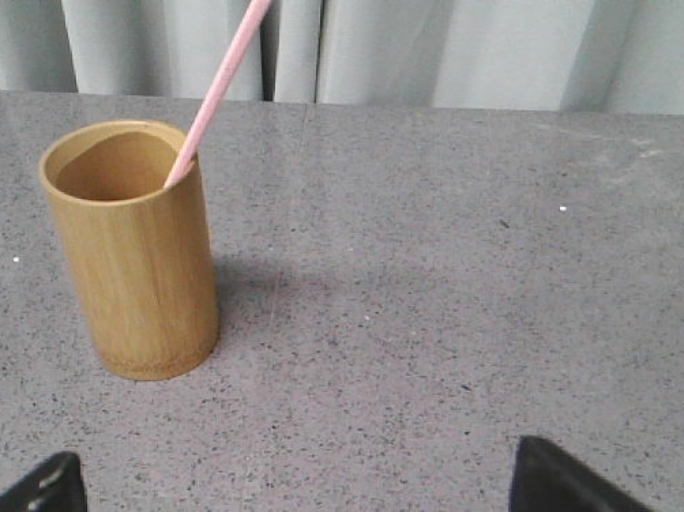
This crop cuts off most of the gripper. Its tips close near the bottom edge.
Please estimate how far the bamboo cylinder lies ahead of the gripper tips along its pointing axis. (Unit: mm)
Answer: Approx. 216 mm.
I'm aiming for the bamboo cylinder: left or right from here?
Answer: Left.
